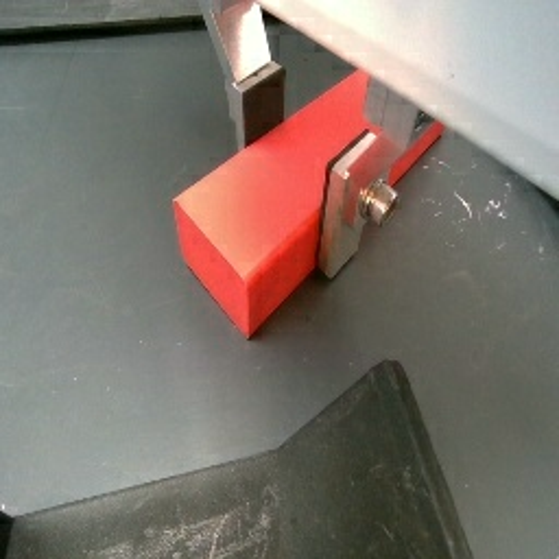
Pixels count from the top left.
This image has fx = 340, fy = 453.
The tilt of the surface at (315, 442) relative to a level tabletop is 52°.
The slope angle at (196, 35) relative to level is 0°.
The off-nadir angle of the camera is 41°.
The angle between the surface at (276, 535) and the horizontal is 4°.
